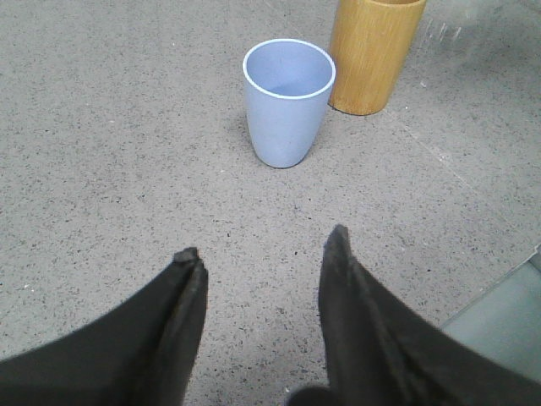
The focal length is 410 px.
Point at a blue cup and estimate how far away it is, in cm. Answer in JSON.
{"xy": [287, 101], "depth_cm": 32.8}
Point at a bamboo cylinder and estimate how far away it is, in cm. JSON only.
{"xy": [372, 55], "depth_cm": 40.9}
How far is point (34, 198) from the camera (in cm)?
38.4
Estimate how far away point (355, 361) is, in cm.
9.3
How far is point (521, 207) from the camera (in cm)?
40.6
